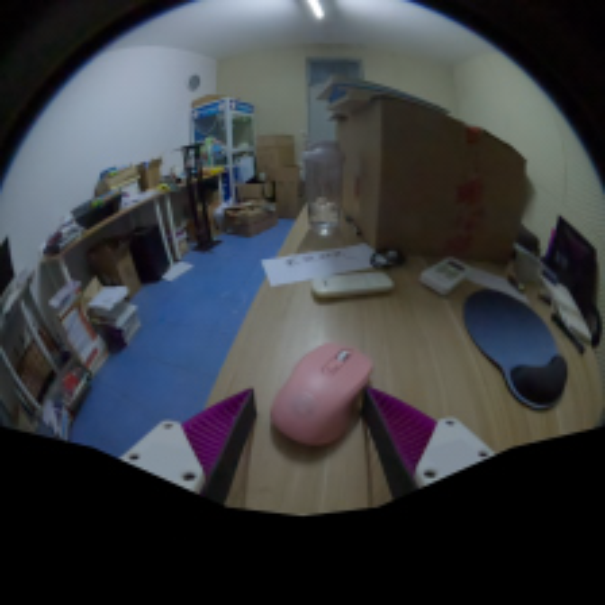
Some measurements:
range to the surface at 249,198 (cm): 285.4
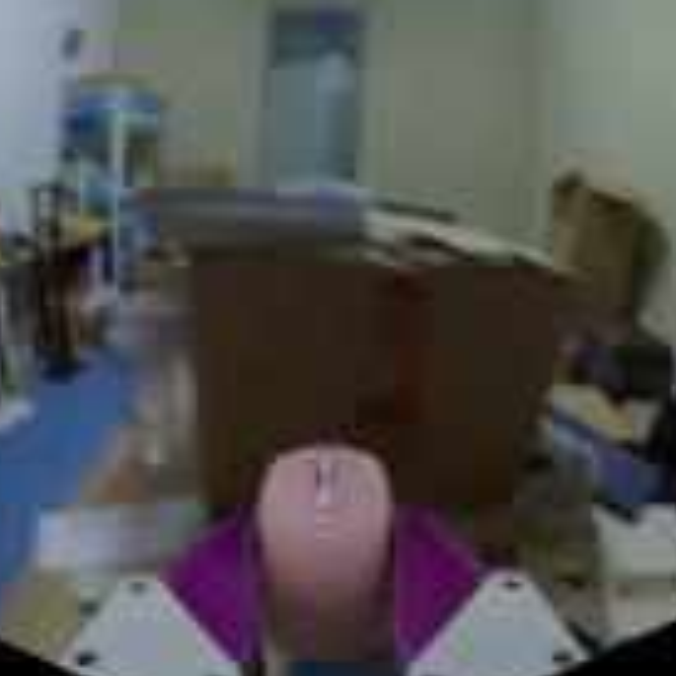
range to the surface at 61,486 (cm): 138.4
